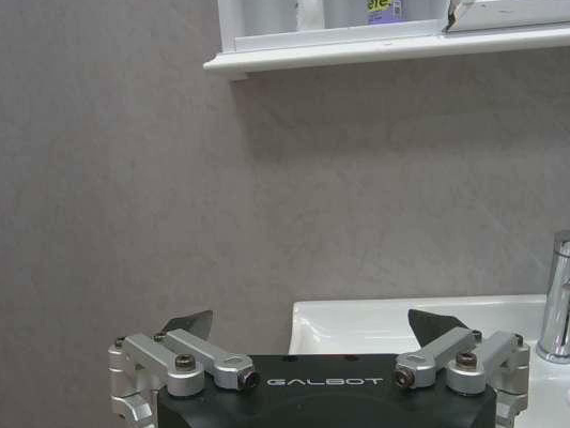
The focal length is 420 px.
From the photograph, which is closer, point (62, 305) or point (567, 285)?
point (567, 285)

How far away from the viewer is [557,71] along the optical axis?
23.51 inches

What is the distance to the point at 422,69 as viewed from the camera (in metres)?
0.617

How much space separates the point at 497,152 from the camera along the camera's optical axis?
63.1 centimetres

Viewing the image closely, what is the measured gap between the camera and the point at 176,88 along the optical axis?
0.666 m

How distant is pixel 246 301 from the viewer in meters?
0.733

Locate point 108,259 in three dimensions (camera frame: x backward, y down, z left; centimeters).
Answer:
(-74.8, 8.1, 31.3)

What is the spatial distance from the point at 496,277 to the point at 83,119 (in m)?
0.722

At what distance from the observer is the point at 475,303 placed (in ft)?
2.190

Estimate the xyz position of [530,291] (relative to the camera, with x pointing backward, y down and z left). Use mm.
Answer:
(-674, 126, -400)

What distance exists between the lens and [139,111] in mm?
682

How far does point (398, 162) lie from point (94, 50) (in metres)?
0.508

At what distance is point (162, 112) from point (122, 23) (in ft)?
0.477

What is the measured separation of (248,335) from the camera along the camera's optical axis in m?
0.750

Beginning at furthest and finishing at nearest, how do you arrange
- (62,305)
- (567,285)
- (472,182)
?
(62,305), (472,182), (567,285)

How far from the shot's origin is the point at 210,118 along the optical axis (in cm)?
66.9

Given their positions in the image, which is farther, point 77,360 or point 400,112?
point 77,360

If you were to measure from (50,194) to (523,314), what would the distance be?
2.663 feet

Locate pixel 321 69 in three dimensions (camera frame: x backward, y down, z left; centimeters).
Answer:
(-63.2, -21.7, -5.4)

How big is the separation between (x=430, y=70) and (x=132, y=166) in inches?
19.42

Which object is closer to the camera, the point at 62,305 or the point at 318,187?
the point at 318,187

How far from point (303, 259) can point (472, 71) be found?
384 millimetres

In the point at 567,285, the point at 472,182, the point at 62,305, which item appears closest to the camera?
the point at 567,285
